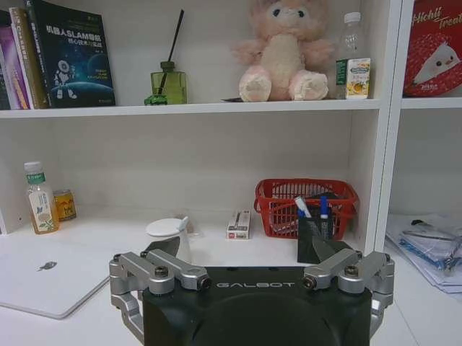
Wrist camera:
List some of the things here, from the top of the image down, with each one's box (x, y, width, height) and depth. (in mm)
- pink plush toy: [233, 0, 101, 102], 656 mm
- red snack bag: [404, 0, 58, 97], 643 mm
- dark blue book: [25, 0, 91, 108], 753 mm
- plastic tea bottle: [336, 12, 35, 87], 567 mm
- yellow juice carton: [345, 58, 26, 41], 569 mm
- green glass diffuser bottle: [151, 61, 37, 44], 805 mm
- dark blue book: [0, 67, 10, 43], 772 mm
- plastic tea bottle: [24, 161, 35, 73], 784 mm
- red plastic basket: [254, 179, 104, 61], 692 mm
- yellow can: [53, 190, 24, 31], 862 mm
- black pen holder: [297, 207, 54, 57], 599 mm
- small white box: [226, 210, 25, 30], 750 mm
- white mug: [147, 217, 44, 46], 586 mm
- white laptop: [0, 236, 114, 83], 576 mm

